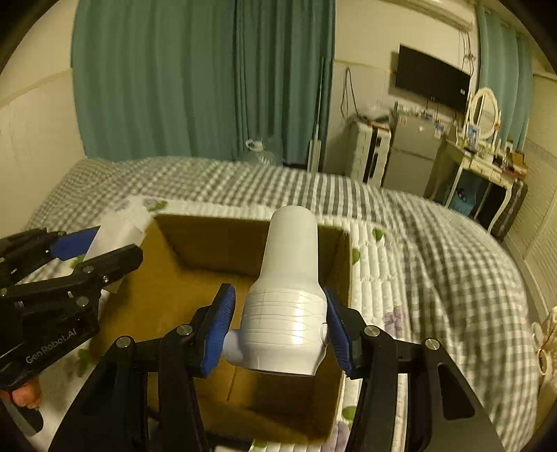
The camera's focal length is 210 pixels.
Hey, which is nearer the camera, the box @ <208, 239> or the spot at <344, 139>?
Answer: box @ <208, 239>
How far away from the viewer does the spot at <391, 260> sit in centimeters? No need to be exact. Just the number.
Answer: 29
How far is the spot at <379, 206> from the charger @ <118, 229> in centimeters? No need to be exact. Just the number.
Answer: 41
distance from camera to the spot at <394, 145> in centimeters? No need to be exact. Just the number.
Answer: 133
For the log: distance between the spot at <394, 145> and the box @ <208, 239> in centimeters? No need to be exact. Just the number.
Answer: 159
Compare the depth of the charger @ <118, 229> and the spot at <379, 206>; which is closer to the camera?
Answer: charger @ <118, 229>
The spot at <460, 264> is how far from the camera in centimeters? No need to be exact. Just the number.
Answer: 22
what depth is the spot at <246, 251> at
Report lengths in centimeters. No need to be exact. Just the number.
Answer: 24
